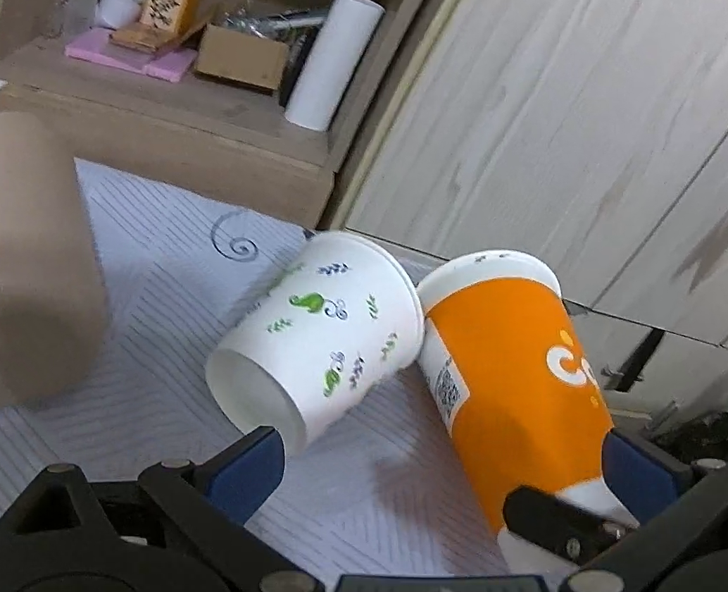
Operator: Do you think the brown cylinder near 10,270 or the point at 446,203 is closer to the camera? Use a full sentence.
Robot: The nearer to the camera, of the brown cylinder near 10,270 and the point at 446,203, is the brown cylinder near 10,270.
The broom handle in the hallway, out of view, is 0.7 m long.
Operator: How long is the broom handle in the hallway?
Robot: 0.7 m
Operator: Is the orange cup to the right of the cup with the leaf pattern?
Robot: Yes, it is.
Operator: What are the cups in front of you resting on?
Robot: A pale patterned tabletop covering
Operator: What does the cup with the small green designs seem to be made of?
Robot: Paper
